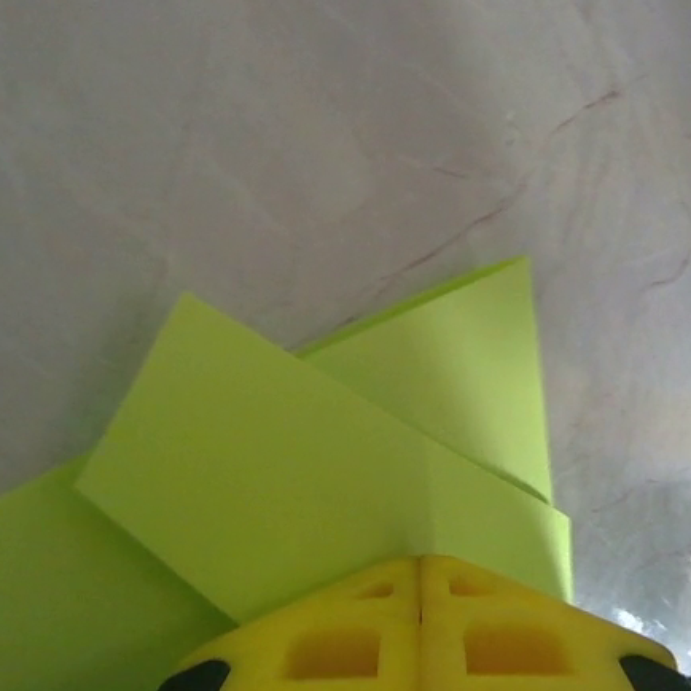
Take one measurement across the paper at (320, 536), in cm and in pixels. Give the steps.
Actual size ≈ 2.7 cm
Edge pixels: (281, 604), (391, 416)
Apparent size = √((391 - 281)² + (604 - 416)²) = 218 px
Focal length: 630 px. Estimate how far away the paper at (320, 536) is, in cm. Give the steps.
Distance = focal length · actual size / apparent size = 630 · 2.7 / 218 = 7.8 cm
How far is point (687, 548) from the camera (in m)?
0.188
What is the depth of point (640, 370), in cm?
14.9
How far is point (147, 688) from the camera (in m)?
0.068
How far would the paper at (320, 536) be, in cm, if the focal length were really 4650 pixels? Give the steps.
Distance = focal length · actual size / apparent size = 4650 · 2.7 / 218 = 57.6 cm
